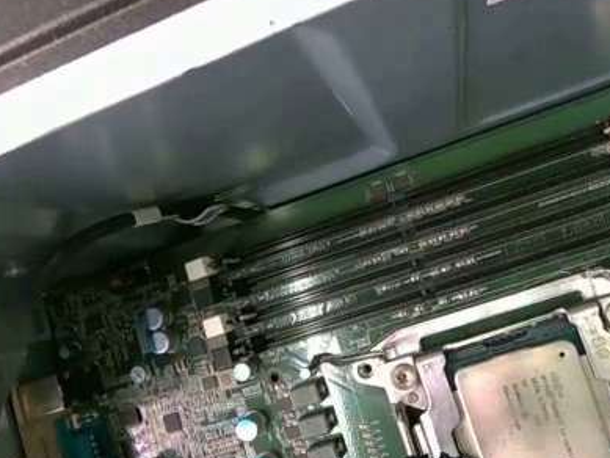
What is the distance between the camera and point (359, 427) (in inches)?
8.23

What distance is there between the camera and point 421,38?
11.2 centimetres

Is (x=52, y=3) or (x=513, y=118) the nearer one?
(x=52, y=3)

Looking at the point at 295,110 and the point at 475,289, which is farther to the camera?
the point at 475,289

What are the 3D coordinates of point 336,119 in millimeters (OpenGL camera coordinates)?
(8, 26, -150)

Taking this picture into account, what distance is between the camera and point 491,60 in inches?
5.48

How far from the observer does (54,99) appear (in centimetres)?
7.4

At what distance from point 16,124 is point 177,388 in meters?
0.168

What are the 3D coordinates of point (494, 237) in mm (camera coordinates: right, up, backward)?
(61, -3, -200)

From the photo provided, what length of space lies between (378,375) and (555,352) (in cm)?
5.6

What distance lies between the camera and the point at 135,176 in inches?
5.91

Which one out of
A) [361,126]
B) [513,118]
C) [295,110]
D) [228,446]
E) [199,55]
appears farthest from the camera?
[228,446]

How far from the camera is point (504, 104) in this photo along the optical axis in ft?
0.607

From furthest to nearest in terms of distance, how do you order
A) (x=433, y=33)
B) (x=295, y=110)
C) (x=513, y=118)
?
(x=513, y=118) → (x=295, y=110) → (x=433, y=33)

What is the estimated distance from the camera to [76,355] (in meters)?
0.234

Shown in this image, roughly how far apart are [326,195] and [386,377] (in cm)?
6.5

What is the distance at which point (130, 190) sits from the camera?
6.35 inches

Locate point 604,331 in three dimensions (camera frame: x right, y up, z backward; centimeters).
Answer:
(9.0, -3.1, -18.6)

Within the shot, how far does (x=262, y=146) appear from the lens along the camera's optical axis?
15.7 centimetres

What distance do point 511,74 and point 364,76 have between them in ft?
0.173

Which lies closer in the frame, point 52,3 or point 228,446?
point 52,3

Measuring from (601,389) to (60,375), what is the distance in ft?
0.580
